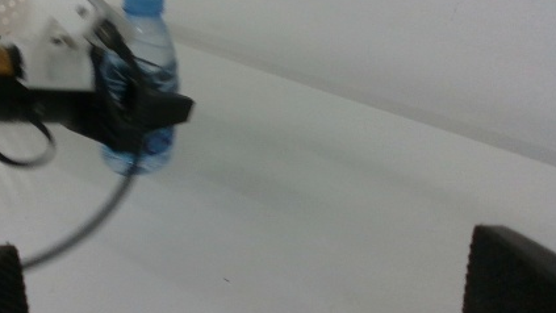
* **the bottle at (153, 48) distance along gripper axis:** 34.5 cm
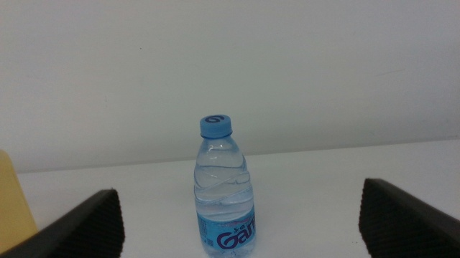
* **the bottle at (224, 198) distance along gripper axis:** 17.9 cm
